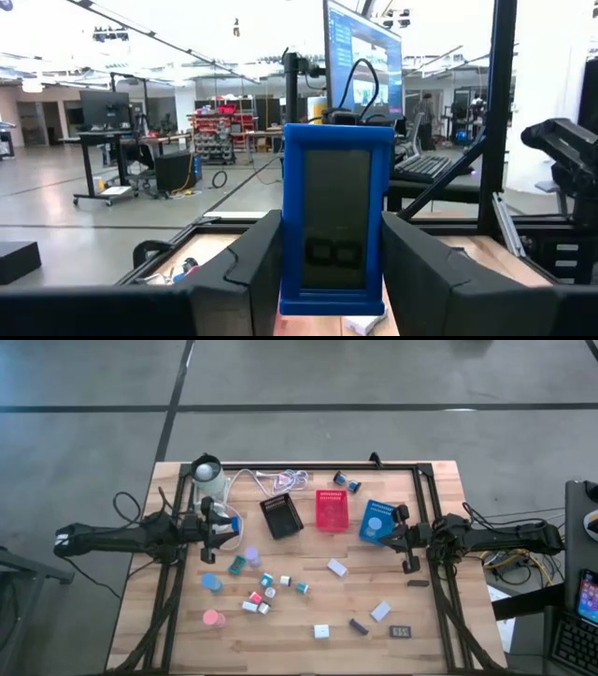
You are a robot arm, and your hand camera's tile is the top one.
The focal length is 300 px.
Measured along its longest side, the blue block at column 337, row 221 is about 6.1 centimetres.
The width of the blue block at column 337, row 221 is 3.1 centimetres.
